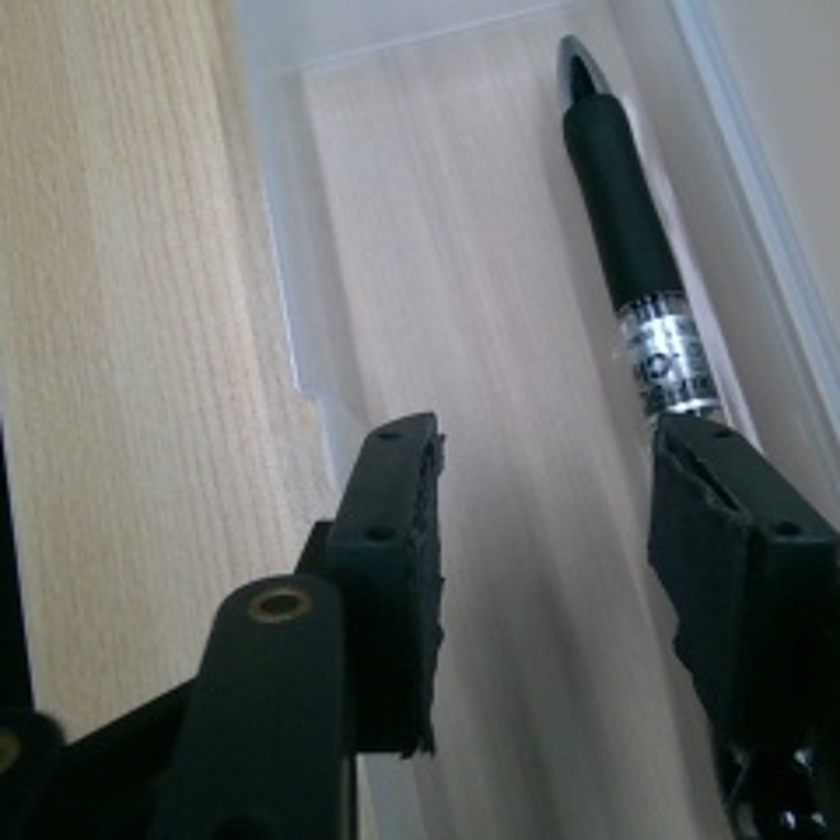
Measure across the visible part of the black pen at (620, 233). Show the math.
Real span ≈ 1.0 cm
Opposite edges: (598, 240), (658, 221)
Span in pixels = sqrt((658 - 598)^2 + (240 - 221)^2) = 63 px
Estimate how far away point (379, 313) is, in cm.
13.5
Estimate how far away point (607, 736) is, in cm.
11.5
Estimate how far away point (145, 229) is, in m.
0.143
